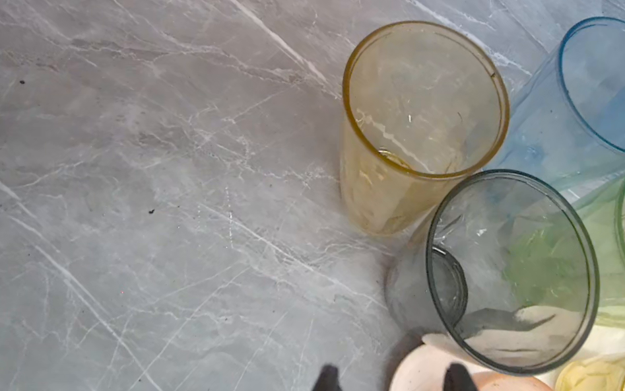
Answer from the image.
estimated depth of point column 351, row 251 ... 0.329 metres
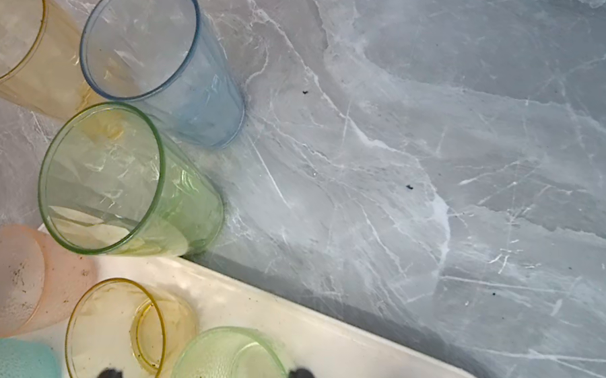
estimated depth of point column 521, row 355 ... 0.325 metres
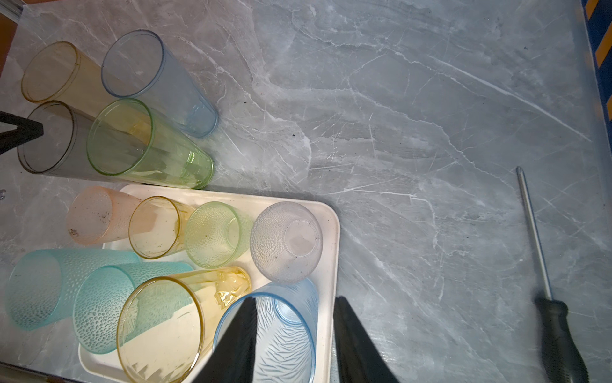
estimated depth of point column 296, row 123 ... 0.352 metres
